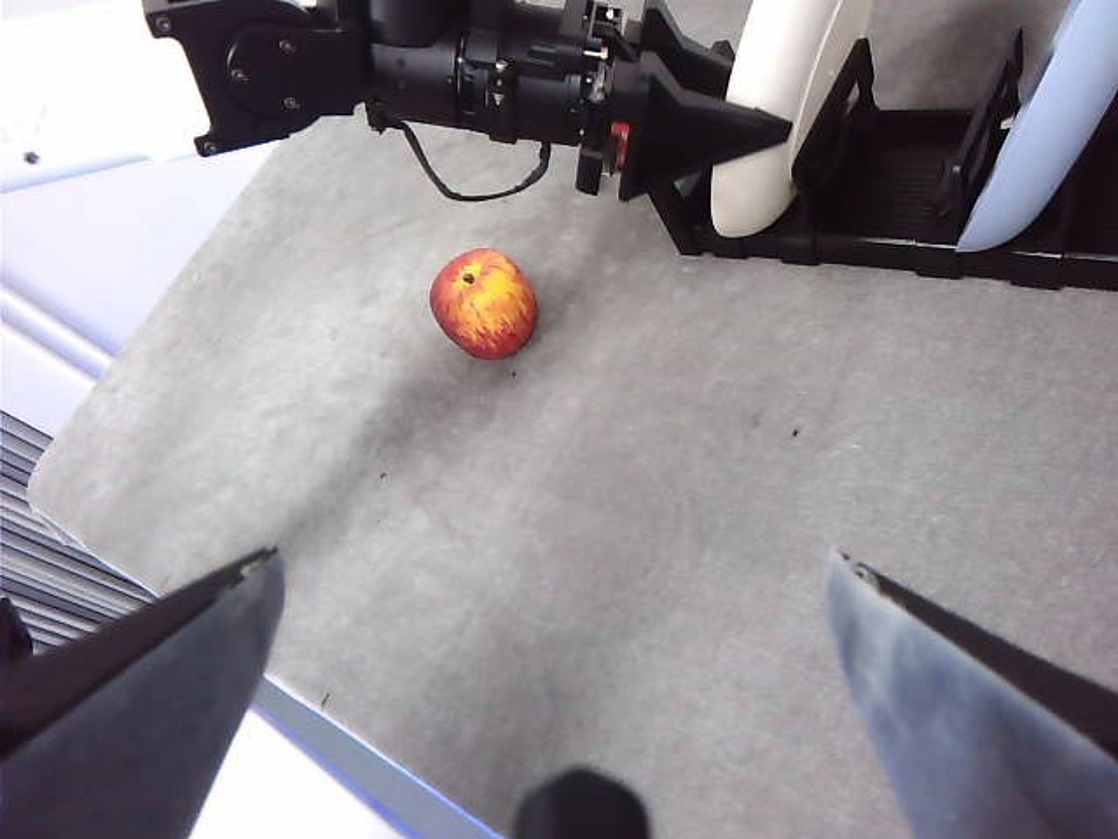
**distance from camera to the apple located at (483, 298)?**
About 53.2 centimetres from the camera.

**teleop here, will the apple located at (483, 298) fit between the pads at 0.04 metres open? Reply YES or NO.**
NO

